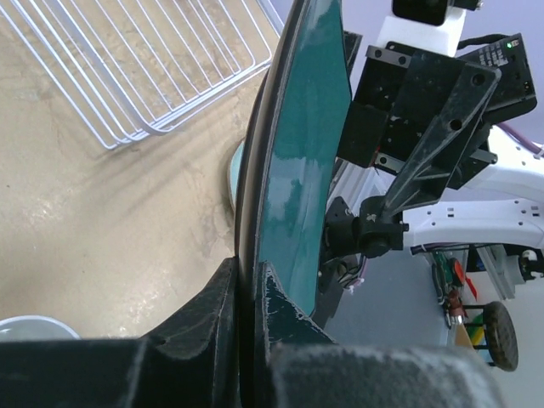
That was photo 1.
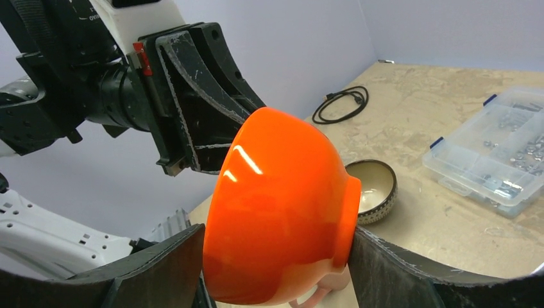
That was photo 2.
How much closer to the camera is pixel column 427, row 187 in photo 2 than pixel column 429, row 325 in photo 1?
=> 0.457 m
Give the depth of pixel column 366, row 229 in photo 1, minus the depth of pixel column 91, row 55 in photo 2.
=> 0.353 m
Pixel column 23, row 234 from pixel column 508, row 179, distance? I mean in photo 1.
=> 0.490 m
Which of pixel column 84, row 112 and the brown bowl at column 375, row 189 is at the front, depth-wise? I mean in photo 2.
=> pixel column 84, row 112
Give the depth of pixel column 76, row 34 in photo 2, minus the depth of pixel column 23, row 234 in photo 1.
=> -0.122 m
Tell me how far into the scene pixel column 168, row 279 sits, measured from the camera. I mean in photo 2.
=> 0.095 m
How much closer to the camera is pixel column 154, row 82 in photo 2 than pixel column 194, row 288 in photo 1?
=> 0.268 m
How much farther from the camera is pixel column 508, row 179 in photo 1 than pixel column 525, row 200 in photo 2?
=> 0.053 m
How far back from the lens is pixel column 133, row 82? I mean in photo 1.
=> 0.450 m
